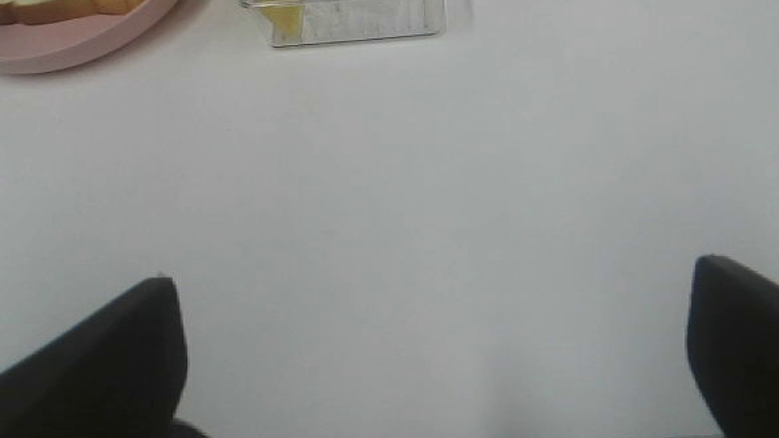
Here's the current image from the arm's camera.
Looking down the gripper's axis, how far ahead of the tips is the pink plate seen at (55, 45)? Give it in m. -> I'd say 0.358 m.
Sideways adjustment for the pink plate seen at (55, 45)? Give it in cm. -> Estimate: 24.6 cm left.
